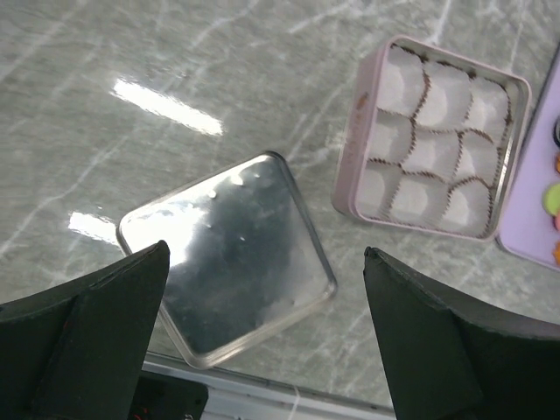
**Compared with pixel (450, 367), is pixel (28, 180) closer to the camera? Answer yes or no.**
no

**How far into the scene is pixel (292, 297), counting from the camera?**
0.387 meters

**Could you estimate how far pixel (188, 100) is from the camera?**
0.338 meters

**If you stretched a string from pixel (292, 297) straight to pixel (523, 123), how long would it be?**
0.320 meters

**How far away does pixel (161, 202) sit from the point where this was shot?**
0.342 meters

